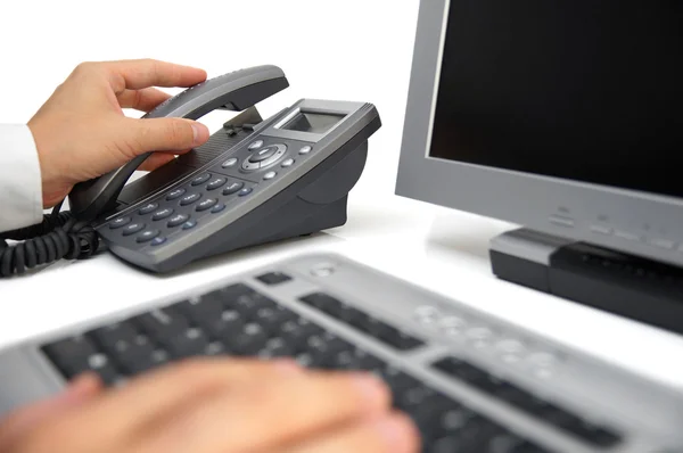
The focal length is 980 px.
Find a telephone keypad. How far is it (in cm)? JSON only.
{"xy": [210, 192], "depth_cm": 66.6}
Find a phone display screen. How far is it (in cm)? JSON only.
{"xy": [312, 122], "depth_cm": 72.9}
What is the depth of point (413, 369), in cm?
45.6
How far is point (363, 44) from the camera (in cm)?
91.6
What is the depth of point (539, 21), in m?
0.593
